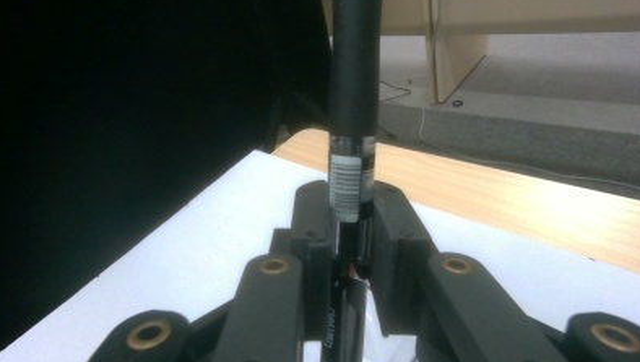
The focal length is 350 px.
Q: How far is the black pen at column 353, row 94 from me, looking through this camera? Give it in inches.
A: 3.4 inches
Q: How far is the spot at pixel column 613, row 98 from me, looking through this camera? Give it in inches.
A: 54.2 inches
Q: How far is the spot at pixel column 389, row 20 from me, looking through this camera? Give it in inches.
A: 61.9 inches
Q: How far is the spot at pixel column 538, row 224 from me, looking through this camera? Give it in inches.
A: 12.5 inches
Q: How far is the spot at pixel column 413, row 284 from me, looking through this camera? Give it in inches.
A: 2.9 inches
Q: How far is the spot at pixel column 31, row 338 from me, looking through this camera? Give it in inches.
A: 13.3 inches
